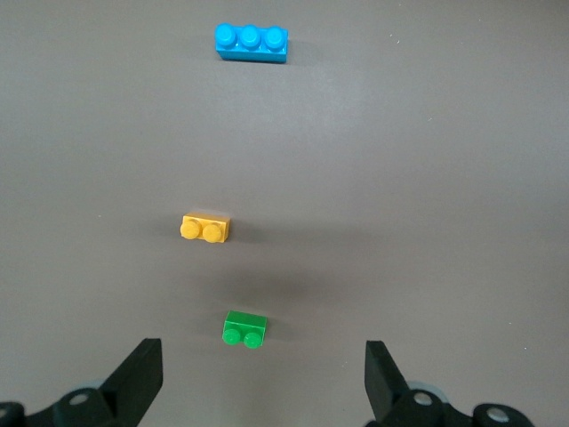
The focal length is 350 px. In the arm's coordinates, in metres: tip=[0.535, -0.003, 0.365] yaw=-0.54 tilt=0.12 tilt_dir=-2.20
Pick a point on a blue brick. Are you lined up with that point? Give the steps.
Blue brick: pixel (250, 42)
Where the gripper would land: (283, 208)
Offset right in the image ~ -0.036 m
Offset up in the image ~ 0.225 m
Image right, in the arm's axes = (cos(yaw), sin(yaw)) = (cos(-0.54), sin(-0.54)) = (0.858, -0.514)
Image up, in the arm's axes = (-sin(yaw), cos(yaw)) = (0.514, 0.858)
Move = offset right * image right + offset up * image up = -0.036 * (0.858, -0.514) + 0.225 * (0.514, 0.858) = (0.085, 0.212) m
New position = tip + move = (0.535, -0.003) + (0.085, 0.212) = (0.620, 0.209) m
Length of the move = sqrt(0.085**2 + 0.212**2) = 0.228 m
Lined up (within 0.02 m)? 0.228 >= 0.02, so no
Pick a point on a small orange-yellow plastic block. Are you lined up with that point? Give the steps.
Small orange-yellow plastic block: pixel (208, 227)
Where the gripper would land: (283, 208)
Offset right in the image ~ -0.103 m
Offset up in the image ~ -0.016 m
Image right, in the arm's axes = (cos(yaw), sin(yaw)) = (cos(-0.54), sin(-0.54)) = (0.858, -0.514)
Image up, in the arm's axes = (-sin(yaw), cos(yaw)) = (0.514, 0.858)
Move = offset right * image right + offset up * image up = -0.103 * (0.858, -0.514) + (-0.016) * (0.514, 0.858) = (-0.097, 0.039) m
New position = tip + move = (0.535, -0.003) + (-0.097, 0.039) = (0.438, 0.036) m
Length of the move = sqrt((-0.097)**2 + 0.039**2) = 0.105 m
Lined up (within 0.02 m)? 0.105 >= 0.02, so no
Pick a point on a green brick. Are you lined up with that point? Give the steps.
Green brick: pixel (244, 328)
Where the gripper would land: (283, 208)
Offset right in the image ~ -0.061 m
Offset up in the image ~ -0.178 m
Image right, in the arm's axes = (cos(yaw), sin(yaw)) = (cos(-0.54), sin(-0.54)) = (0.858, -0.514)
Image up, in the arm's axes = (-sin(yaw), cos(yaw)) = (0.514, 0.858)
Move = offset right * image right + offset up * image up = -0.061 * (0.858, -0.514) + (-0.178) * (0.514, 0.858) = (-0.144, -0.121) m
New position = tip + move = (0.535, -0.003) + (-0.144, -0.121) = (0.391, -0.124) m
Length of the move = sqrt((-0.144)**2 + (-0.121)**2) = 0.188 m
Lined up (within 0.02 m)? 0.188 >= 0.02, so no
